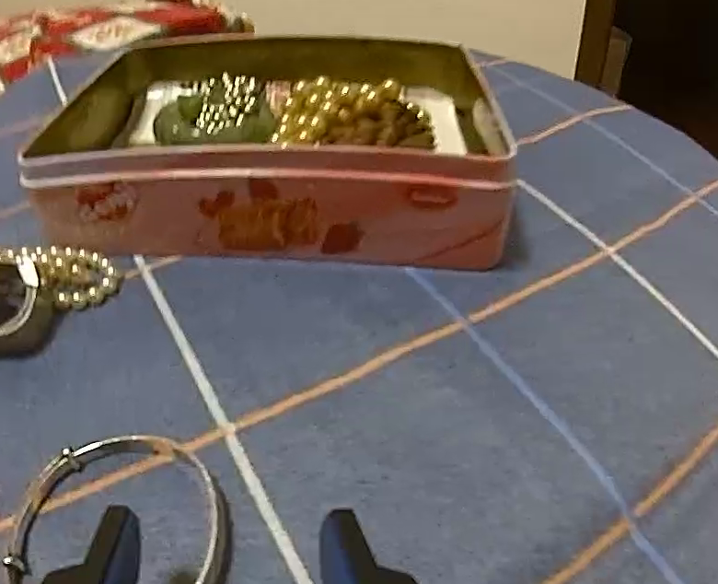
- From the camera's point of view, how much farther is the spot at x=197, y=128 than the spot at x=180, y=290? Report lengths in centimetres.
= 7.5
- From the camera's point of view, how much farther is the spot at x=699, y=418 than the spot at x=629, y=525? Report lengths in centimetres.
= 3.0
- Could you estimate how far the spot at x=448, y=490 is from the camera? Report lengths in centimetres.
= 15.0
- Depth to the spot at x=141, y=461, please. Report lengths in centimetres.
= 15.0
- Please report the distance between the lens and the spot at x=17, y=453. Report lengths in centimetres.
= 14.8
